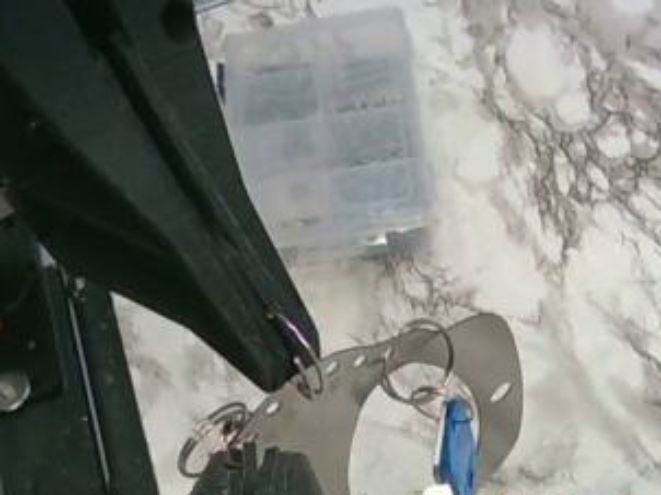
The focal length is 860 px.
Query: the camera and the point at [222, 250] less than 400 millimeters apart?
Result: Yes.
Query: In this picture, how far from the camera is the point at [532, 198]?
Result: 587 millimeters.
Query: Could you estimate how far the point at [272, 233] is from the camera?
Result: 560 millimeters.
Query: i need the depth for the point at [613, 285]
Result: 535 millimeters.
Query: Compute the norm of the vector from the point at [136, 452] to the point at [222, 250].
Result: 359 millimeters.
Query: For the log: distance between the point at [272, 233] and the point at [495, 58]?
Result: 240 millimeters.
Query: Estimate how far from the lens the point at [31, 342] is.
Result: 568 millimeters.
